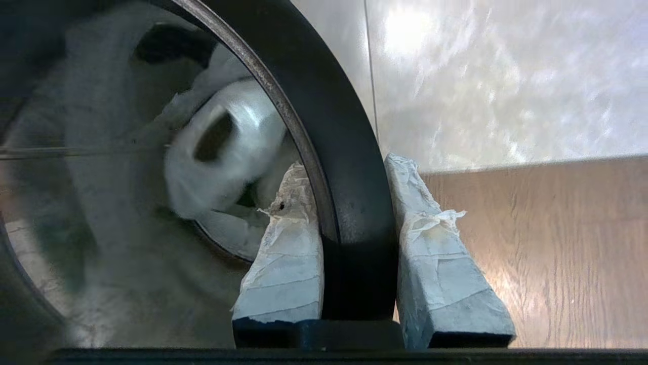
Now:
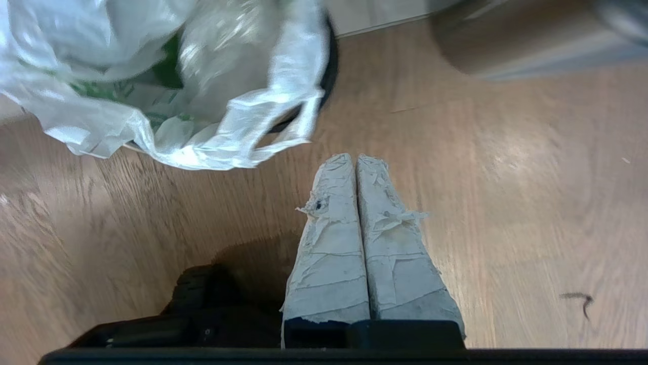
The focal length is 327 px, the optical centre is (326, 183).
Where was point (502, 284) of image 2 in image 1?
out of view
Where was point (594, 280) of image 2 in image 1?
out of view
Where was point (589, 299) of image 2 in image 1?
out of view
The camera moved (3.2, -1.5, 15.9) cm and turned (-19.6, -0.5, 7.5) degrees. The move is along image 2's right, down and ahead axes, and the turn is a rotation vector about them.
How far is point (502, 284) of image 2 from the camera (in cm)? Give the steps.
Same point in image 1: out of view, so can't triangulate
Depth ≈ 57.9 cm
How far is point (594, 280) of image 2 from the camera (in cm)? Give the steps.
Same point in image 1: out of view, so can't triangulate
Depth ≈ 56.9 cm
